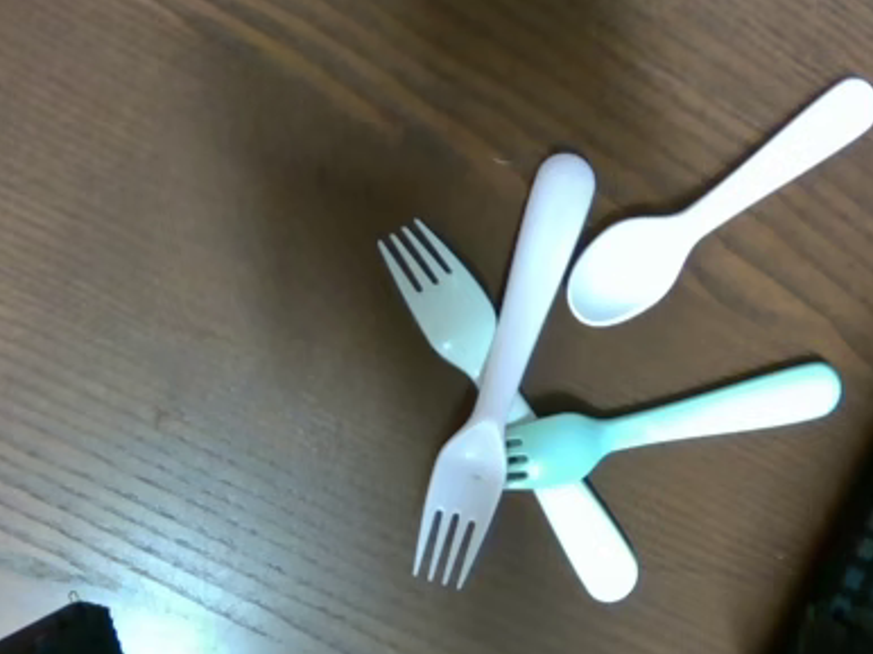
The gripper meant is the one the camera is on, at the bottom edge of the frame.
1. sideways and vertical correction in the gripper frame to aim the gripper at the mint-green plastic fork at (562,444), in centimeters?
right 4.0 and down 6.4
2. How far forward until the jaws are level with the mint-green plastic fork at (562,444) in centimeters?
15.8
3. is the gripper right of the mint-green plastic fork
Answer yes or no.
no
